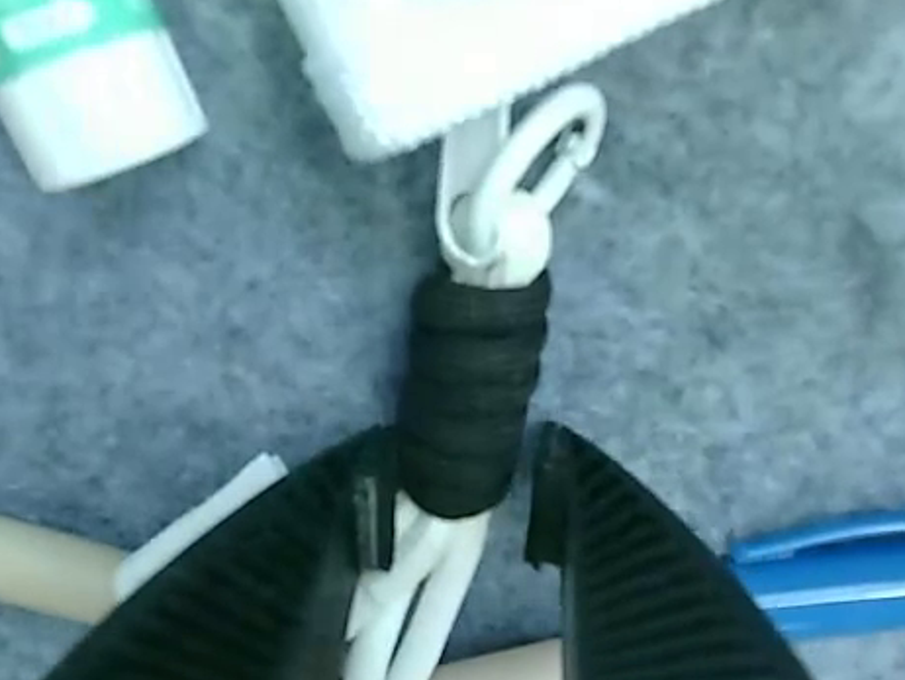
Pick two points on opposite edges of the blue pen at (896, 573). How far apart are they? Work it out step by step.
Real size ≈ 1.5 cm
Opposite edges: (889, 513), (902, 625)
Size in the image = √((902 − 889)² + (625 − 513)²) = 113 px
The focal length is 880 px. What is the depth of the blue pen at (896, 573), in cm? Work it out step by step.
Depth = focal length × real size / size in the image = 880 × 1.5 / 113 = 11.7 cm
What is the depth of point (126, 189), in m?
0.11
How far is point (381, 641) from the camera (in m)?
0.12
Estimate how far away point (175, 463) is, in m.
0.13
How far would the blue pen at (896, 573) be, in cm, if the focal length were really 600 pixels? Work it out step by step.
Depth = focal length × real size / size in the image = 600 × 1.5 / 113 = 8.0 cm
